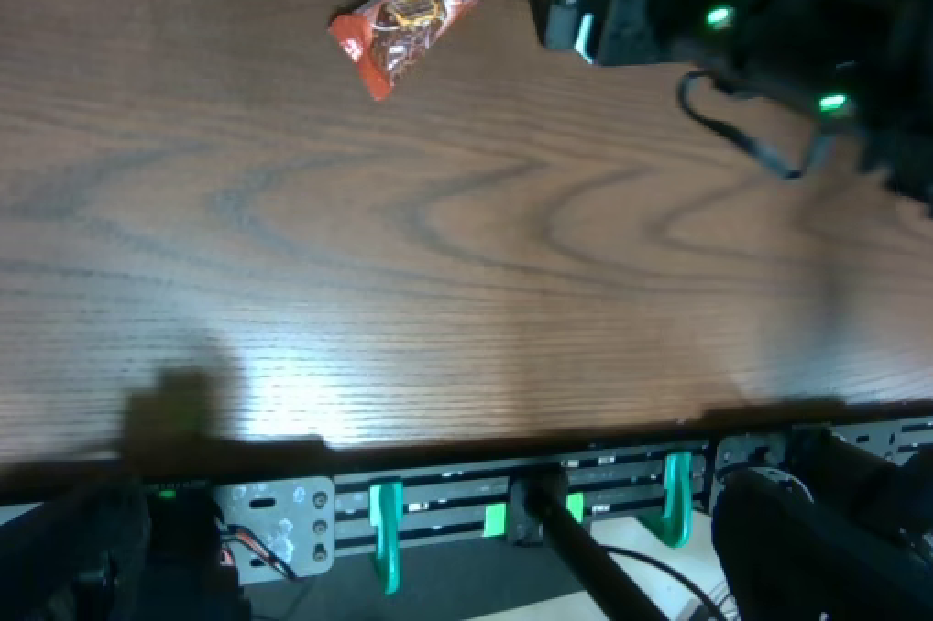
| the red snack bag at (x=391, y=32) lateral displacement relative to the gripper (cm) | left 2.3 |
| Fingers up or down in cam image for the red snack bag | up |
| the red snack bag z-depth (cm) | 35.0 |
